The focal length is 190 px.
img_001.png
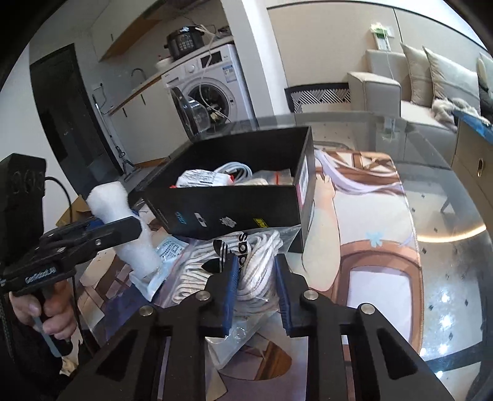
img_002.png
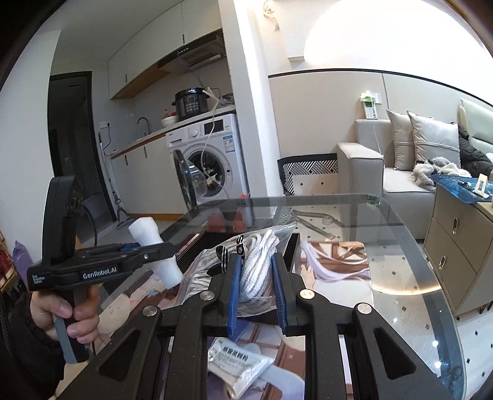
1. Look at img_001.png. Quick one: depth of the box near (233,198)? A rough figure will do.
14cm
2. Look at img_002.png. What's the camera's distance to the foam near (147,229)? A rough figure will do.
19cm
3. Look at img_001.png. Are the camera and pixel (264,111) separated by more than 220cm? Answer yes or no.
no
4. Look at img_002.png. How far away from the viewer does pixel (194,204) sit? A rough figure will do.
109cm
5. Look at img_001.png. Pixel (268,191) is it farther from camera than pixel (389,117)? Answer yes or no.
no
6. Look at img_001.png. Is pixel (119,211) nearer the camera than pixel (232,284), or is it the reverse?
pixel (232,284)
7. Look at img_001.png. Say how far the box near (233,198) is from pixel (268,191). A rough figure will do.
3cm
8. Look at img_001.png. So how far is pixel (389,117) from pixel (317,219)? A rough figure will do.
47cm
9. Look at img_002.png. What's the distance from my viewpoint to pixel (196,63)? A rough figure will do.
139cm
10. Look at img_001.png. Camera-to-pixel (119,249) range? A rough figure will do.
13cm
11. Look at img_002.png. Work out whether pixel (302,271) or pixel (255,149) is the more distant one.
pixel (255,149)
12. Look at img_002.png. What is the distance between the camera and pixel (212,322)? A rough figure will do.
6cm
